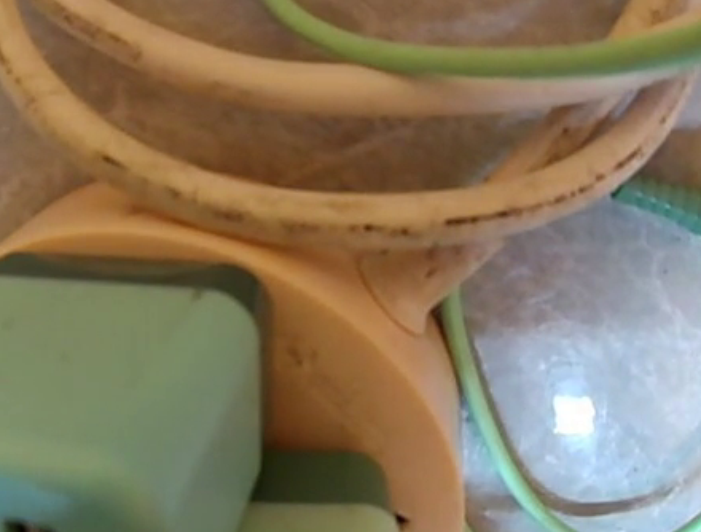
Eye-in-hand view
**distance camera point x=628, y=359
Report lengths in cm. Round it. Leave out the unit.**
12

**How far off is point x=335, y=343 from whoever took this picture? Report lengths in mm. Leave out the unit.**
82

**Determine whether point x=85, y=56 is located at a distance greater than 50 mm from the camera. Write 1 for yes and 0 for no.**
1

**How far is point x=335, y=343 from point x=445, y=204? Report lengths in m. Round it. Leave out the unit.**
0.02

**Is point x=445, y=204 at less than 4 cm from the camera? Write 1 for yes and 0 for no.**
0

